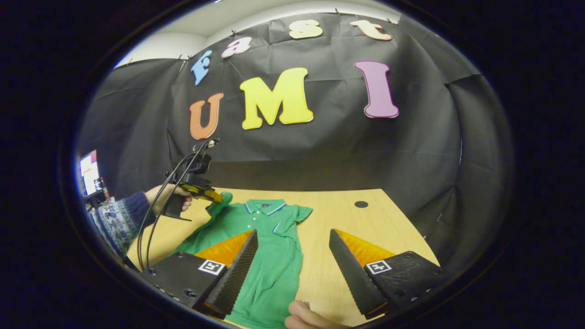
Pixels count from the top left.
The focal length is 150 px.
further back: the spot at pixel (x=367, y=75) or the shirt at (x=274, y=256) = spot at pixel (x=367, y=75)
depth reading for the spot at pixel (x=299, y=90) (mm) = 548
depth at the spot at pixel (x=328, y=108) (mm) = 537
farther of the spot at pixel (x=312, y=270) and the spot at pixel (x=381, y=251) = spot at pixel (x=312, y=270)
camera range to the spot at pixel (x=193, y=89) (mm) = 658
3D dist the spot at pixel (x=193, y=89) to the shirt at (x=274, y=256) (mm) = 1091
the spot at pixel (x=394, y=150) distance from lens (mm) = 512
point-to-point distance the spot at pixel (x=394, y=150)–the spot at pixel (x=328, y=108) (mm) = 340
